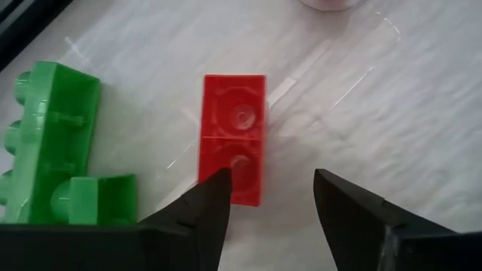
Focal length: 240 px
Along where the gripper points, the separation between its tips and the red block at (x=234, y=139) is 0.006 metres.
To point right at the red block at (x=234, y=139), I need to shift 0.014 metres to the left and 0.017 metres up.
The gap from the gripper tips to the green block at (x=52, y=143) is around 0.131 metres.
